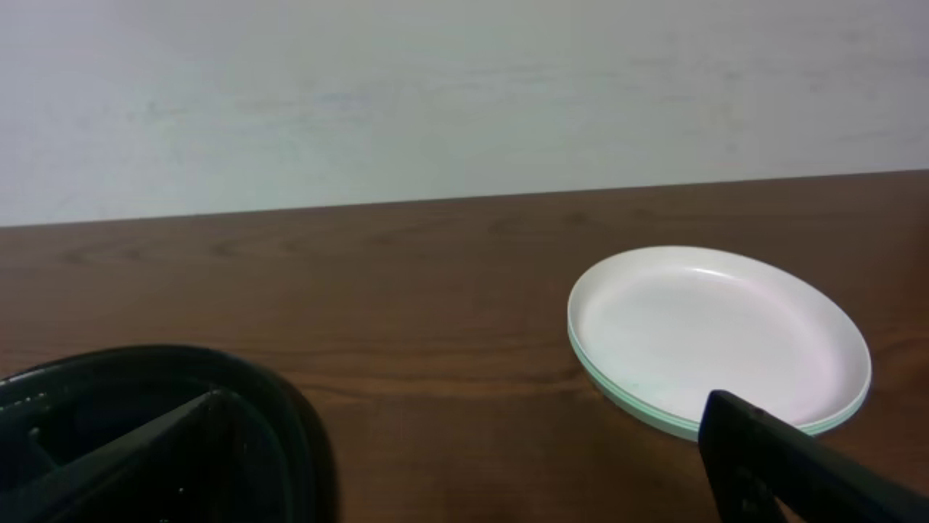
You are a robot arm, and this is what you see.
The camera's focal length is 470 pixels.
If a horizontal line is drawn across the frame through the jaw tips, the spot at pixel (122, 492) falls below it.
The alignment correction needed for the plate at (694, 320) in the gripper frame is 7.0 inches to the right and 4.8 inches down.
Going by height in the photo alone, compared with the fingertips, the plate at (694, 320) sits higher.
